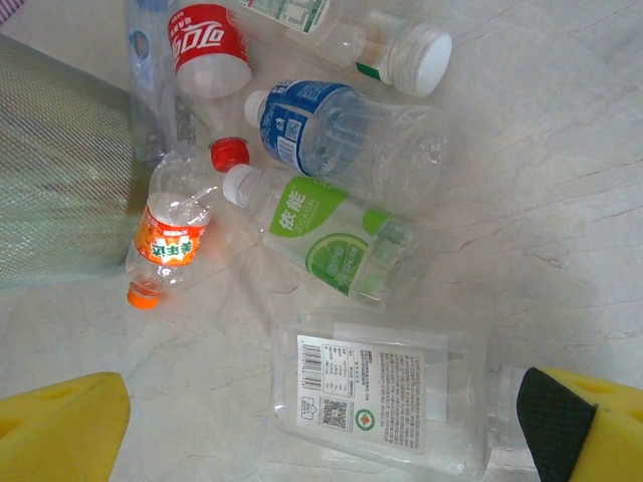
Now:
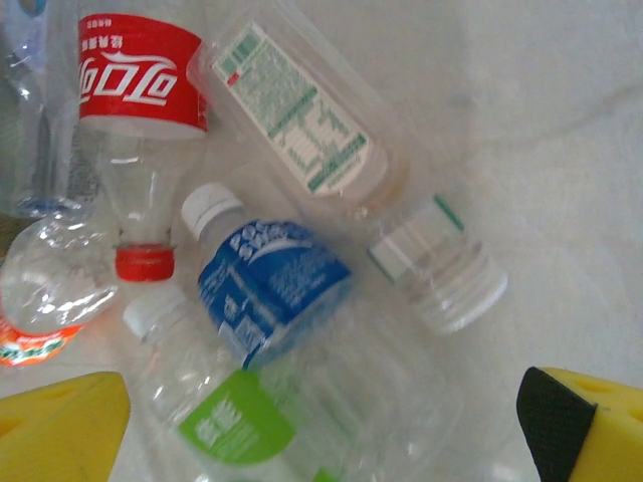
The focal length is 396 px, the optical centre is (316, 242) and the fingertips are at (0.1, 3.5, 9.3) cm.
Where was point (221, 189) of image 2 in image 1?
[265, 90]
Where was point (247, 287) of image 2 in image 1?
[286, 104]
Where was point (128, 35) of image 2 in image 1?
[192, 15]
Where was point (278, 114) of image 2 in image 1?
[278, 3]
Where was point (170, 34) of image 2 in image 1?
[213, 8]
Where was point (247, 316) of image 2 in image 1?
[289, 119]
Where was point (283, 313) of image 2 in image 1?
[310, 107]
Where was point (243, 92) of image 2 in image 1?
[258, 5]
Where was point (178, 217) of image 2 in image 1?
[243, 122]
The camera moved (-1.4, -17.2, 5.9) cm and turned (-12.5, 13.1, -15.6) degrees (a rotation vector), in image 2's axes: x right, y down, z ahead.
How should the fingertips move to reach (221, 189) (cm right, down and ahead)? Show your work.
In image 1: (265, 90)
Lens distortion: small
With the camera's turn undone = (265, 90) rotated by (12.5, -13.1, 15.6) degrees = (221, -54)
Disparity in y = -54 - 189 = -243 px
Pixels from centre = -54 - 242 = -296 px
Depth = (focal length * move down - pixels from centre * move ahead) / disparity = (396 * (-17.2) - (-296) * 5.9) / (-243) = (-6811.2 - (-1746.4)) / (-243) = -5064.8 / (-243) = 20.8 cm
Right of the camera = (x - centre x) * depth / focal length = (221 - 316) * 20.8 / 396 = -5.0 cm
Down from the camera = (y - centre y) * depth / focal length = (189 - 242) * 20.8 / 396 = -2.8 cm
Offset = (right, down, depth) - fingertips = (-5.0, -2.8, 20.8) - (0.1, 3.5, 9.3) = (-5.1, -6.3, 11.5) cm
If I closed now, would that point be between the fingertips? no
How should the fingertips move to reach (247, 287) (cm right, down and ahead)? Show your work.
In image 1: (286, 104)
Lens distortion: small
With the camera's turn undone = (286, 104) rotated by (12.5, -13.1, 15.6) degrees = (242, -26)
Disparity in y = -26 - 287 = -313 px
Pixels from centre = -26 - 242 = -268 px
Depth = (focal length * move down - pixels from centre * move ahead) / disparity = (396 * (-17.2) - (-268) * 5.9) / (-313) = (-6811.2 - (-1581.2)) / (-313) = -5230 / (-313) = 16.7 cm
Right of the camera = (x - centre x) * depth / focal length = (247 - 316) * 16.7 / 396 = -2.9 cm
Down from the camera = (y - centre y) * depth / focal length = (287 - 242) * 16.7 / 396 = 1.9 cm
Offset = (right, down, depth) - fingertips = (-2.9, 1.9, 16.7) - (0.1, 3.5, 9.3) = (-3.0, -1.6, 7.4) cm
If I closed now, would that point be between the fingertips? no
